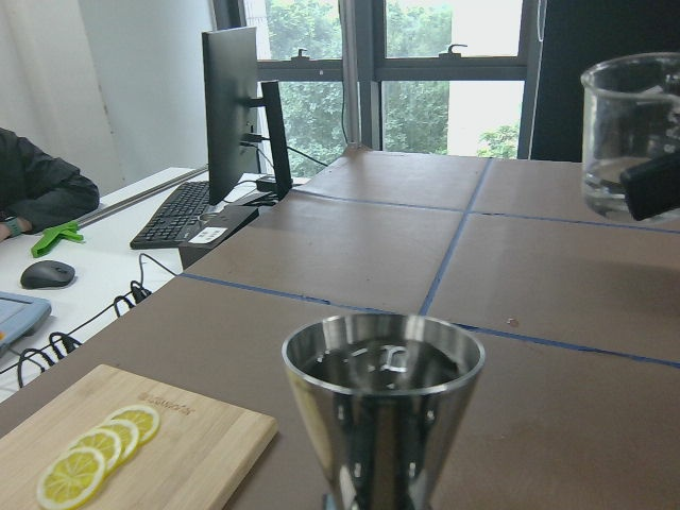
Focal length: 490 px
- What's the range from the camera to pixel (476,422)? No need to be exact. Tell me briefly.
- From the lens, pixel (476,422) is about 50 cm away.
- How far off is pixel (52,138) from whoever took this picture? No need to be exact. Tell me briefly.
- The depth of pixel (52,138) is 233 cm.
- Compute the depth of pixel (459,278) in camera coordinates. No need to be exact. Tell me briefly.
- In camera coordinates, pixel (459,278) has a depth of 75 cm.
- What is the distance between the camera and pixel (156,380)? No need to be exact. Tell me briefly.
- Relative to the camera, pixel (156,380) sits at a depth of 55 cm.
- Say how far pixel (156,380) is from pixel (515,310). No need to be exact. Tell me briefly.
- From pixel (156,380) to pixel (515,310) it is 46 cm.
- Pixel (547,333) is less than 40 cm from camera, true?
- No.
